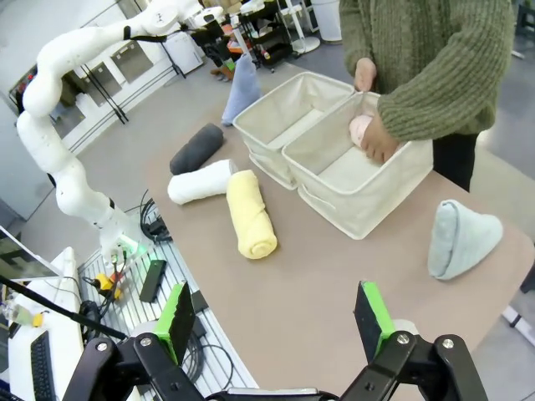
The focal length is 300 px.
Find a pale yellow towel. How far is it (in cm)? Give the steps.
Location: (257, 240)
Edge pixels: (232, 220), (264, 210)
Size in the image = sqrt((264 - 232)^2 + (220 - 210)^2) = 34 px
Real size: about 7.6 cm
Depth = focal length * real size / size in the image = 300 * 7.6 / 34 = 67.1 cm
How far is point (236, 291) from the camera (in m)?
0.653
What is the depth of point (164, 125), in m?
3.130
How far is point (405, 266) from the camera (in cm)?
54.6
